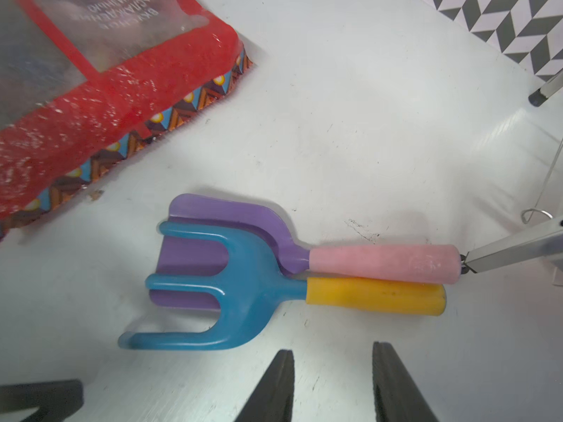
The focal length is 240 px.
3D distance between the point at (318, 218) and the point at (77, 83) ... 18 centimetres
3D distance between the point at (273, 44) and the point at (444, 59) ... 21 centimetres
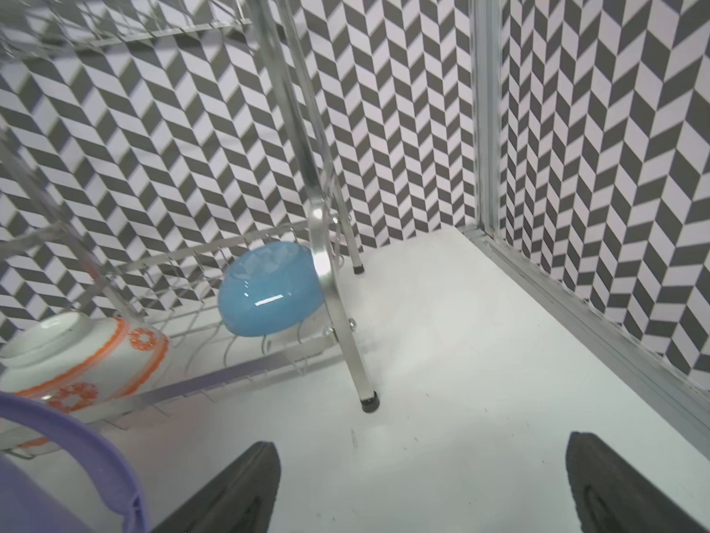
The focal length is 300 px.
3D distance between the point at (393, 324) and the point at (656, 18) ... 33 centimetres
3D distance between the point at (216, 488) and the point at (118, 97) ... 48 centimetres
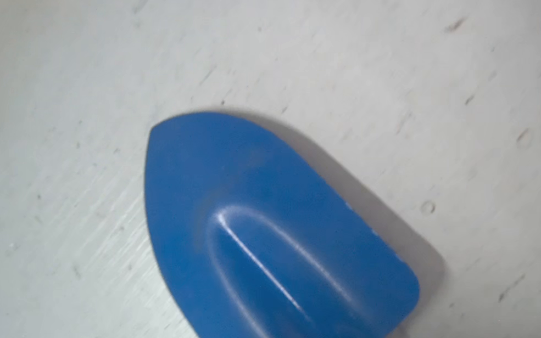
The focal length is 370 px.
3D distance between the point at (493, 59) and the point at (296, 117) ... 5 centimetres
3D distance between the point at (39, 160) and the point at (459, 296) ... 14 centimetres
